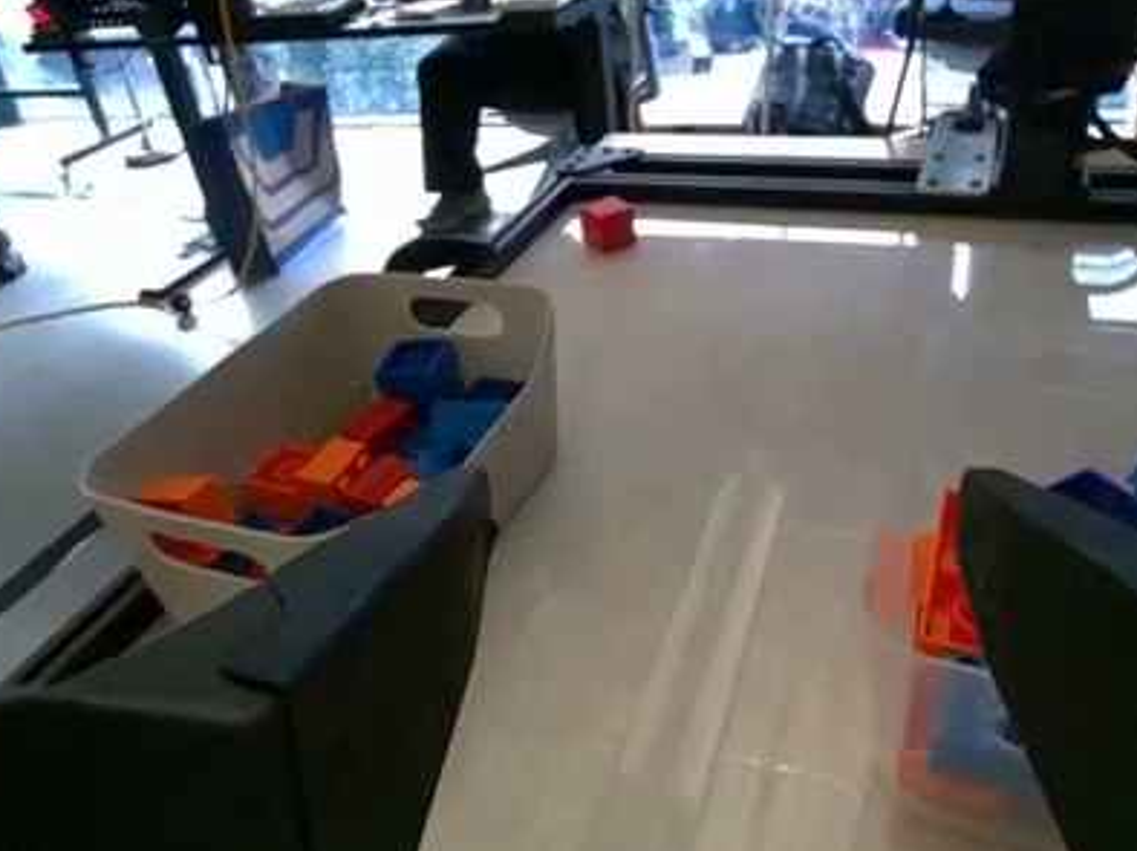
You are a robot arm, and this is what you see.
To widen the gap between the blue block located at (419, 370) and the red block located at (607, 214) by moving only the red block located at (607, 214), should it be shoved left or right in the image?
right

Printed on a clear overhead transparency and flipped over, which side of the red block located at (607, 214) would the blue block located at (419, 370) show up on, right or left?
right

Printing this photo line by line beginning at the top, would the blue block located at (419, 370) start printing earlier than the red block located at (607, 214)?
no

